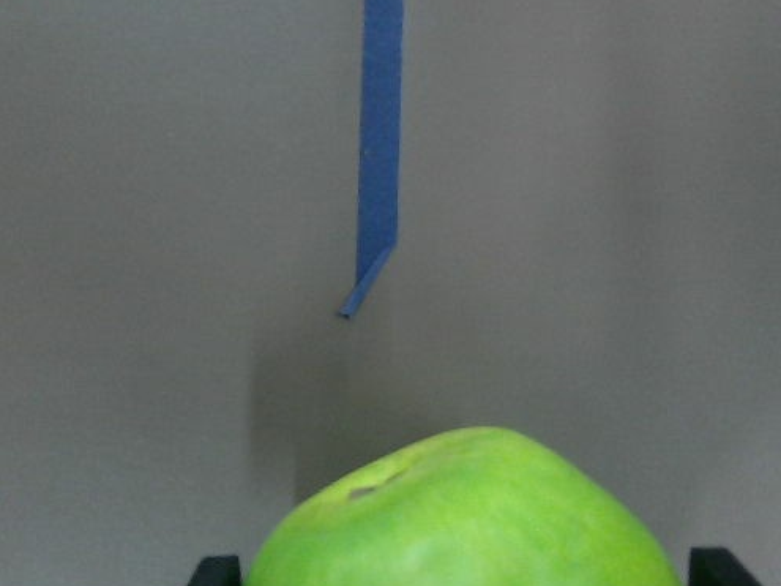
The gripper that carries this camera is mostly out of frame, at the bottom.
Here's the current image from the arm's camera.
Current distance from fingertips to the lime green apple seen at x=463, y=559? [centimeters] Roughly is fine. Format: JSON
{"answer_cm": 4}
